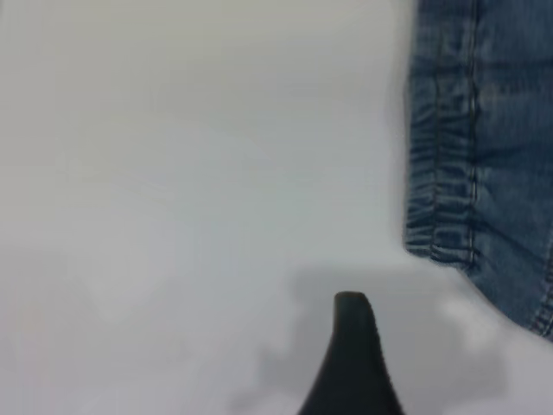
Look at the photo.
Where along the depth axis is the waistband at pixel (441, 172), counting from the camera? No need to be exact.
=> roughly 0.34 m
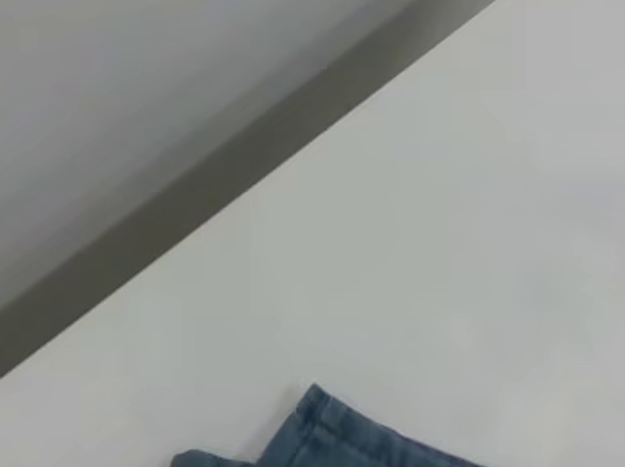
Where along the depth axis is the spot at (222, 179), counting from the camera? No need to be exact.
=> roughly 0.75 m
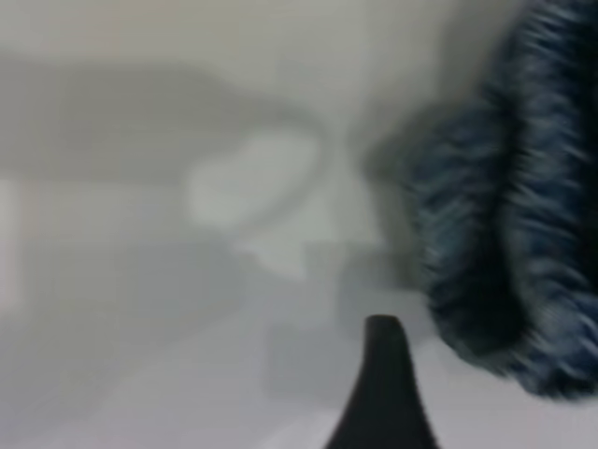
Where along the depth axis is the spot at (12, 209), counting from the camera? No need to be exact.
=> roughly 0.14 m
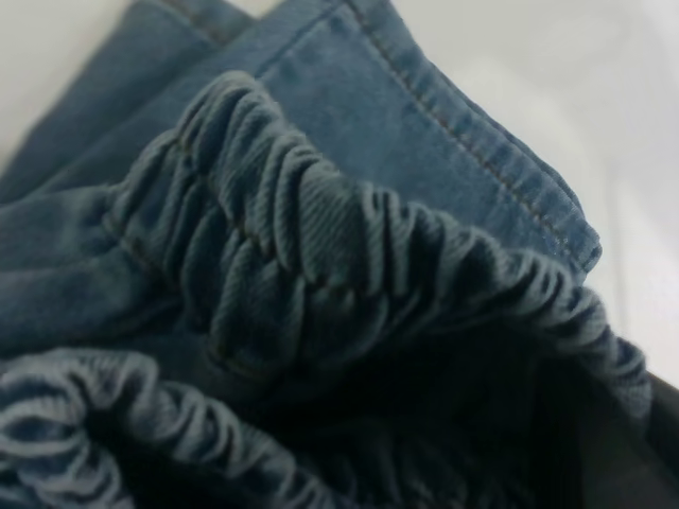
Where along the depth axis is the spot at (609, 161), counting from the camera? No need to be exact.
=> roughly 0.30 m
